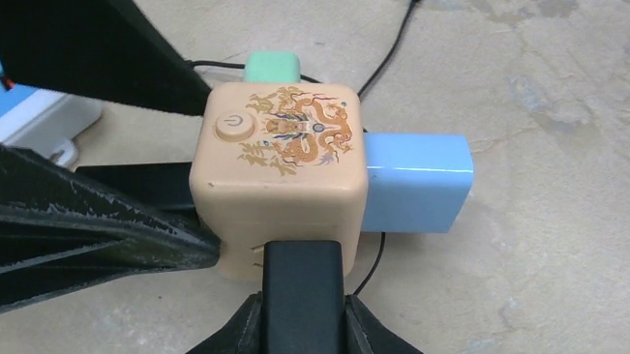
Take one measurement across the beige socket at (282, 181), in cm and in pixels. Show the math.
True size ≈ 5.4 cm
Edges: (190, 181), (367, 181)
Apparent size = 367 − 190 = 177 px
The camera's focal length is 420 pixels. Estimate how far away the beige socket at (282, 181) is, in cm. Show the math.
Distance = focal length × true size / apparent size = 420 × 5.4 / 177 = 12.8 cm
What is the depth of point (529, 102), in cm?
21.6
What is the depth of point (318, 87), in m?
0.153
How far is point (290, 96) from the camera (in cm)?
15.0
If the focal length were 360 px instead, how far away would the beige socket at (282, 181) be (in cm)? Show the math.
Distance = focal length × true size / apparent size = 360 × 5.4 / 177 = 11.0 cm
